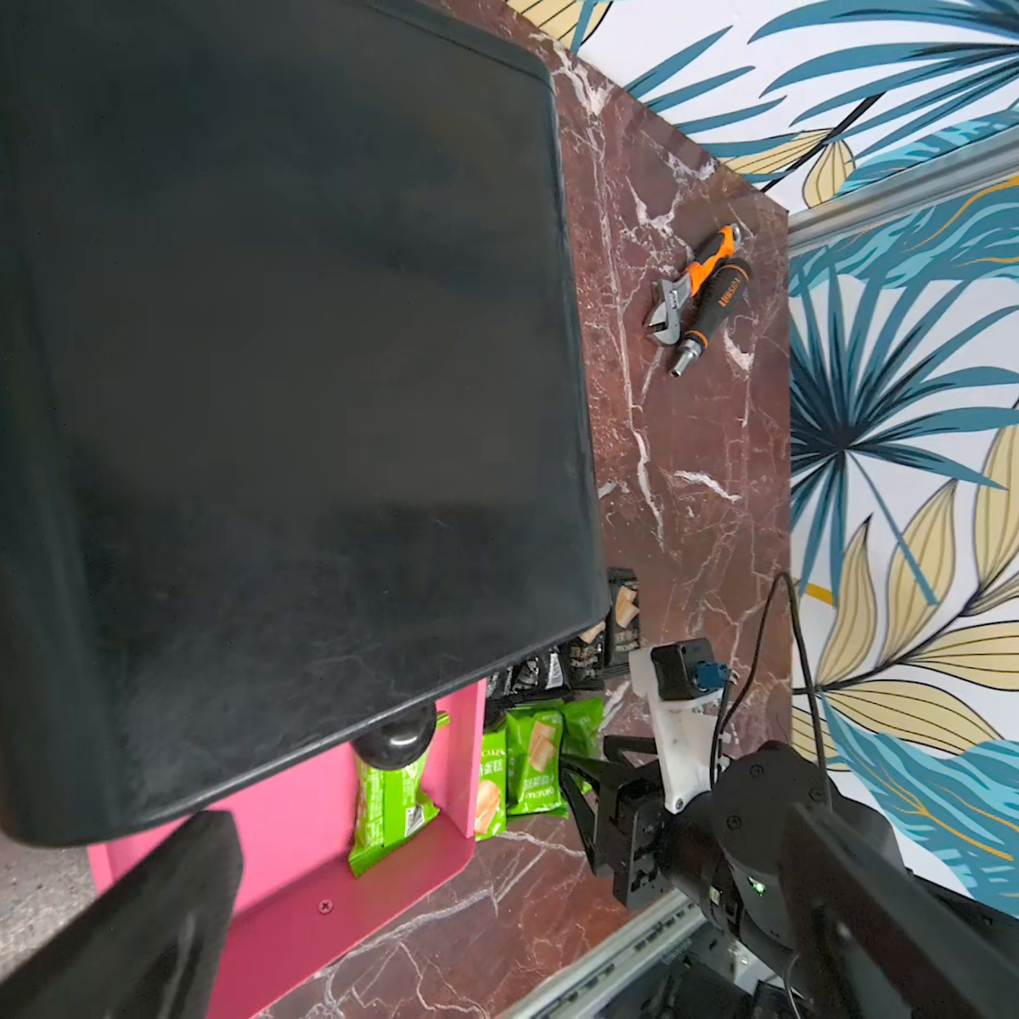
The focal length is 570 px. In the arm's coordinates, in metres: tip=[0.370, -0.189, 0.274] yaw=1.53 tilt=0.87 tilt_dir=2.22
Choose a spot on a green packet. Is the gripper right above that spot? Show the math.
Green packet: at (398, 808)
Spot straight below the gripper: (322, 725)
Error right in the picture ≈ 0.102 m
Error up in the picture ≈ -0.093 m
Picture right, in the arm's axes = (cos(yaw), sin(yaw)) = (cos(1.53), sin(1.53)) = (0.041, 0.999)
Picture up, in the arm's axes = (-sin(yaw), cos(yaw)) = (-0.999, 0.041)
Move = error right × picture right + error up × picture up = 0.102 × (0.041, 0.999) + (-0.093) × (-0.999, 0.041) = (0.097, 0.098) m
Goal = tip + move = (0.370, -0.189) + (0.097, 0.098) = (0.467, -0.091) m
Length of the move = √(0.097² + 0.098²) = 0.138 m
Lined up (within 0.02 m)? 0.138 ≥ 0.02, so no
